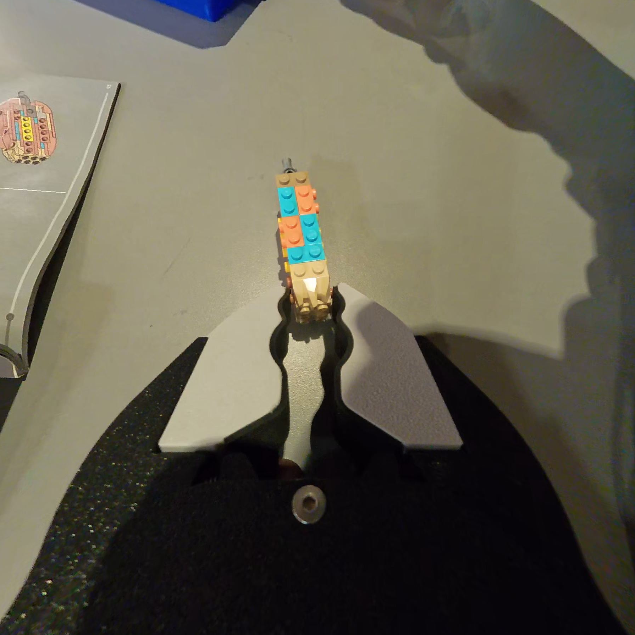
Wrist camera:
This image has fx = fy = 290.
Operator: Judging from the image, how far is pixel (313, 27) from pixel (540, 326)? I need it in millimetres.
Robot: 282
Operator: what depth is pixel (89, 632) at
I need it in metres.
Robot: 0.038
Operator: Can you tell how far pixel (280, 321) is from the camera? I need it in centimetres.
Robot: 10.2
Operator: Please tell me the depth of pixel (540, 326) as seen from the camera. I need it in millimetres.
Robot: 170
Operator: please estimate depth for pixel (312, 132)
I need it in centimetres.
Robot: 19.4
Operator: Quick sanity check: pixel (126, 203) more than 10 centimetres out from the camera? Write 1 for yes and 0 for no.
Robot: 1
